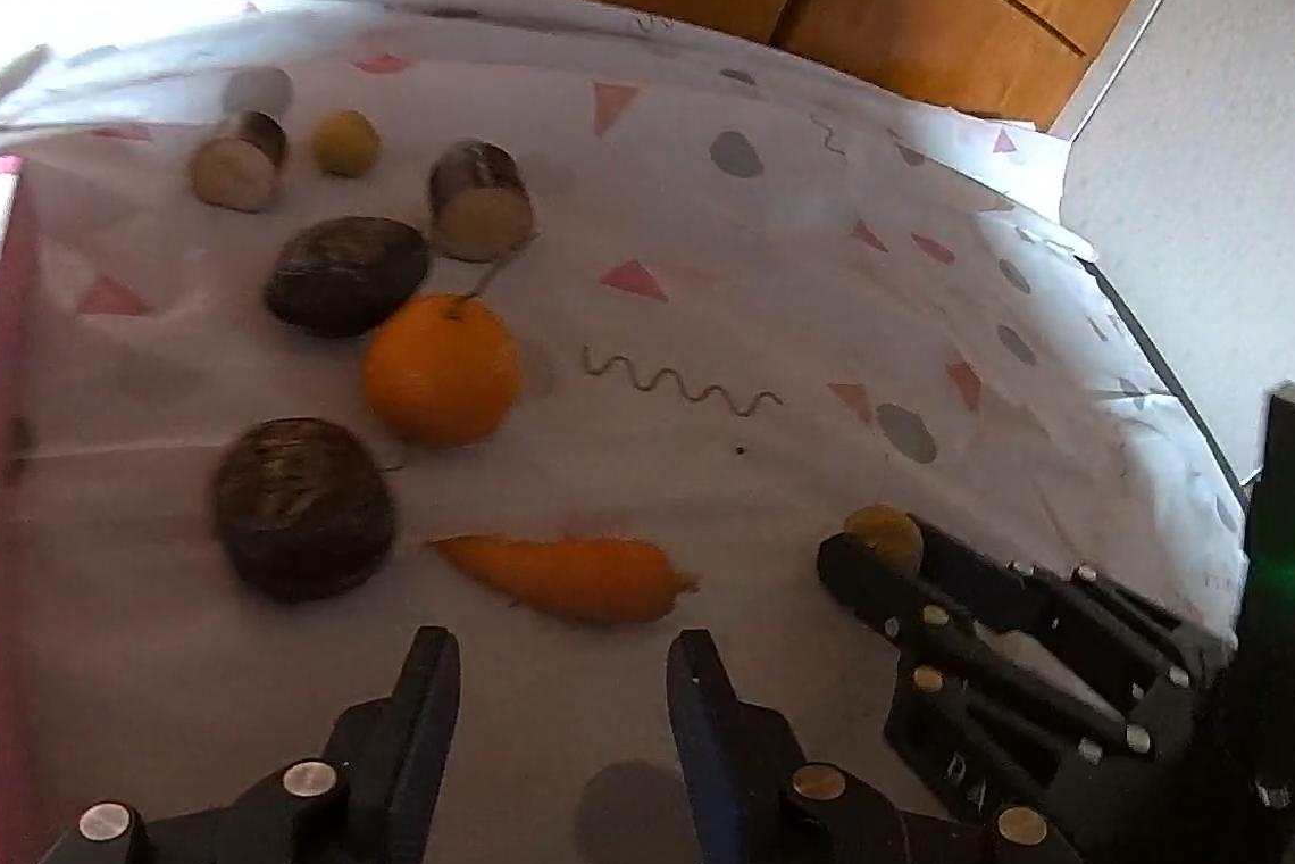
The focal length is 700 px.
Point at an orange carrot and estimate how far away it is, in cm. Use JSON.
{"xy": [600, 580], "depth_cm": 16.0}
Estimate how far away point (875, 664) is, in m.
0.181
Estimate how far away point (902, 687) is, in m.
0.136
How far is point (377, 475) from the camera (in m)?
0.156
